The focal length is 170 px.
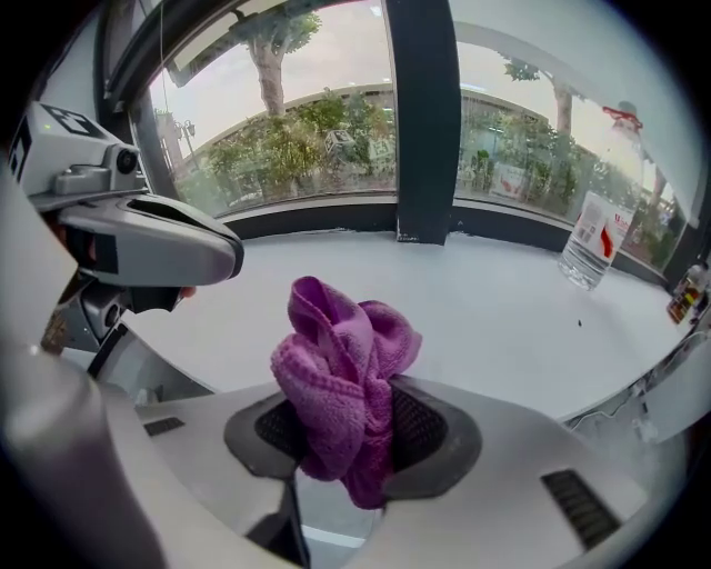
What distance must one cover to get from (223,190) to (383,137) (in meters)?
0.45

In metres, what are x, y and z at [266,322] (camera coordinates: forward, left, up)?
(0.170, 0.098, -0.037)

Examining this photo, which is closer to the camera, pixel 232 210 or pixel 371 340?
pixel 371 340

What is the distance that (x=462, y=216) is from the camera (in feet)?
0.79

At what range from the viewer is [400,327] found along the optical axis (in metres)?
0.10

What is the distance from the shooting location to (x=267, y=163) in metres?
0.31

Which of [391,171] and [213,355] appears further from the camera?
[391,171]

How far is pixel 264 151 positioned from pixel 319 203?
0.21 metres

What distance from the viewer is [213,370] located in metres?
0.13

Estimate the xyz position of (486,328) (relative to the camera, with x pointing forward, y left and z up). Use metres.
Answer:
(0.133, -0.124, -0.037)

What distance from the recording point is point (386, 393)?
3.19 inches

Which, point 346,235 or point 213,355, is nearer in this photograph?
point 213,355

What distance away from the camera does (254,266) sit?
25.7 cm

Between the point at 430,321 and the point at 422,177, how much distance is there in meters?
0.18

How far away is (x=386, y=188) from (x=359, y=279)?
0.23 m

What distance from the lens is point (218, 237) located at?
2.76 inches

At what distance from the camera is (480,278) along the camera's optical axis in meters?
0.18

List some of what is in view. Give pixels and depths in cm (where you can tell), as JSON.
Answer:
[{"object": "white sill", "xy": [489, 323], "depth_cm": 13.6}, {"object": "cloth", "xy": [340, 382]}]
